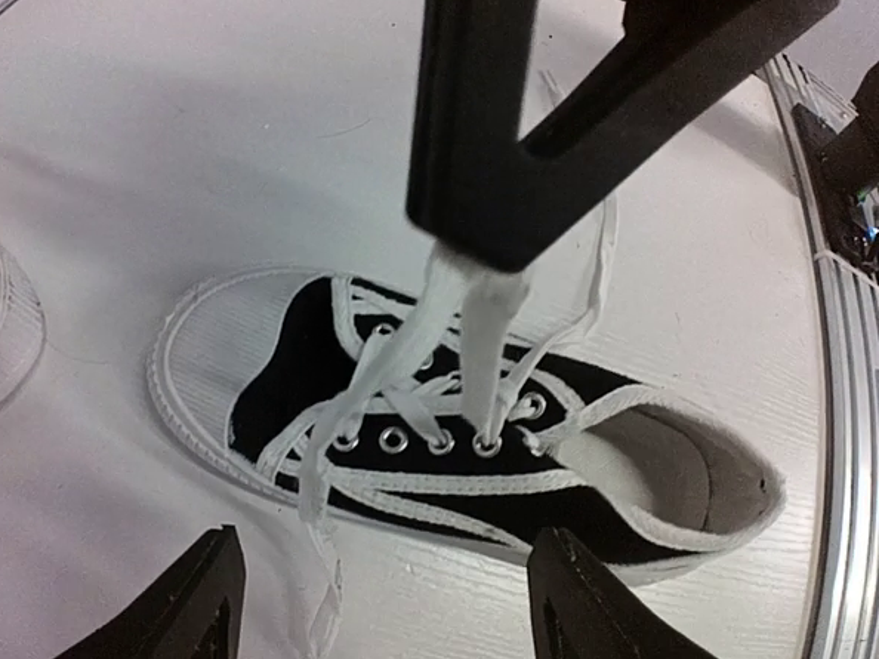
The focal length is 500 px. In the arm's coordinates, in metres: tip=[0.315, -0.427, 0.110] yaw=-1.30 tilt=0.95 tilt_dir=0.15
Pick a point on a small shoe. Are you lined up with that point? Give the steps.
Small shoe: at (601, 455)
Going straight down, the gripper lands at: (351, 550)
Offset right in the picture ≈ 0.094 m
Offset up in the picture ≈ 0.033 m
Picture right, in the arm's axes = (cos(yaw), sin(yaw)) = (cos(-1.30), sin(-1.30)) = (0.267, -0.964)
Picture up, in the arm's axes = (-sin(yaw), cos(yaw)) = (0.964, 0.267)
Move = offset right · picture right + offset up · picture up = 0.094 · (0.267, -0.964) + 0.033 · (0.964, 0.267) = (0.057, -0.082) m
Goal = tip + move = (0.315, -0.427) + (0.057, -0.082) = (0.372, -0.509) m
Length of the move = √(0.057² + (-0.082)²) = 0.100 m
Lined up (within 0.02 m)? 0.100 ≥ 0.02, so no
